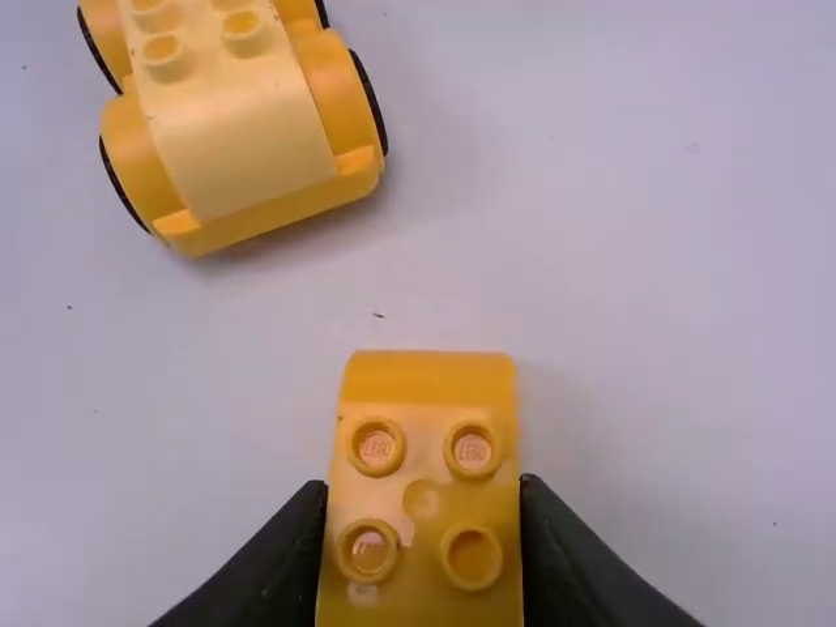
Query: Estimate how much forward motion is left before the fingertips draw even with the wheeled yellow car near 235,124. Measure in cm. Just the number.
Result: 3.7
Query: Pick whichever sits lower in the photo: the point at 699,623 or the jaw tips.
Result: the point at 699,623
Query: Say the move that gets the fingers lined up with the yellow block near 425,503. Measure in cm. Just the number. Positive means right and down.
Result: +0.0, -1.2
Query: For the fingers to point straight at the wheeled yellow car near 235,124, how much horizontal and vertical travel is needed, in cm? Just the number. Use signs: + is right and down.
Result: -3.7, -6.3
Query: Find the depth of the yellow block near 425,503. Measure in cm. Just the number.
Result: 8.0
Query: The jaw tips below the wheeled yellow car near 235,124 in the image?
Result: yes
